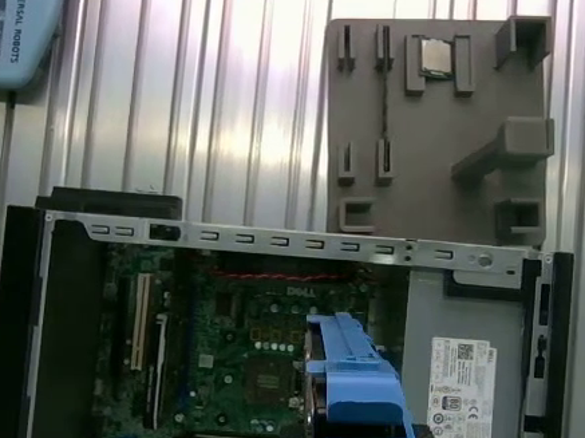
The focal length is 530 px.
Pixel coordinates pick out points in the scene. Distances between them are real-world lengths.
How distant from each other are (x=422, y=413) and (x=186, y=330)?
22.1 centimetres

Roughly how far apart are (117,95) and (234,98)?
11.5 centimetres

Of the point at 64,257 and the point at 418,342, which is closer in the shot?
the point at 418,342

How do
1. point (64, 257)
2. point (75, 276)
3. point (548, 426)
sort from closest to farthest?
point (548, 426)
point (64, 257)
point (75, 276)

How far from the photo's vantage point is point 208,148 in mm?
520

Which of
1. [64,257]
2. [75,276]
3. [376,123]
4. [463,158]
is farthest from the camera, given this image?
[376,123]

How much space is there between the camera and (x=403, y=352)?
34.0 centimetres

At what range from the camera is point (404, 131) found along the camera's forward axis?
19.90 inches

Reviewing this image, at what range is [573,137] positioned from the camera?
0.508 m

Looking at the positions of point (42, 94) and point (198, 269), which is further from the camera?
point (42, 94)

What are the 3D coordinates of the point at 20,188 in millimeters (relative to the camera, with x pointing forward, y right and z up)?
(523, -261, 29)

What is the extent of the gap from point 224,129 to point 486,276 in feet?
0.968

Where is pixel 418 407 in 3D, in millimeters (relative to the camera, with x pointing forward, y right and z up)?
(336, 82, -123)

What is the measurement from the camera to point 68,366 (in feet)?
1.315

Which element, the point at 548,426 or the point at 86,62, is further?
the point at 86,62

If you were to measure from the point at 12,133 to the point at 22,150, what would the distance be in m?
0.020

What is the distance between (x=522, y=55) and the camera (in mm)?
509

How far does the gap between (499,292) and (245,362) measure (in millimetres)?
245

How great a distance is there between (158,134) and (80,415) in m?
0.264

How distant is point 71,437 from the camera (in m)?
0.424

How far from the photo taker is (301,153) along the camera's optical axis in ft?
1.692

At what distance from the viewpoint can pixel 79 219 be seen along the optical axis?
0.339 m

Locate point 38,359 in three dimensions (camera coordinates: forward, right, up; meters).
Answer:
(0.337, -0.161, -0.089)
